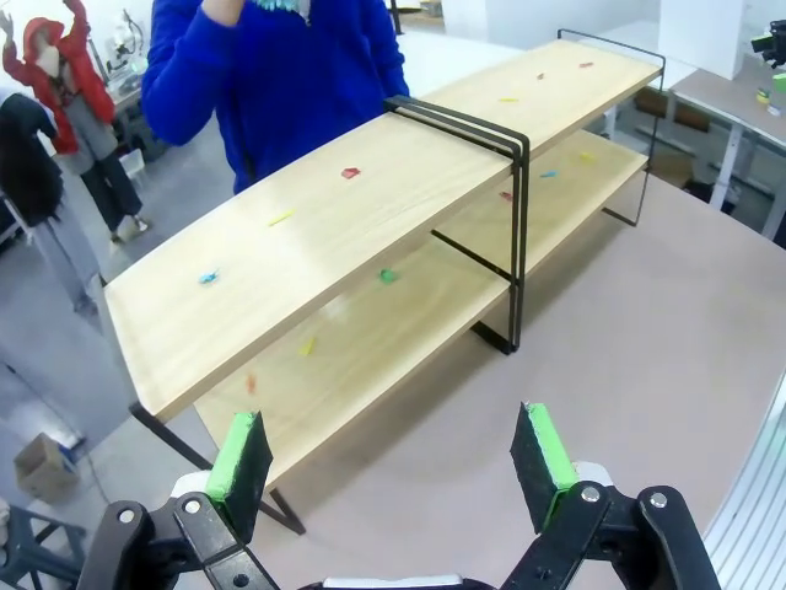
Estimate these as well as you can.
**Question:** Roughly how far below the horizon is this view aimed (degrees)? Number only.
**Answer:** 47

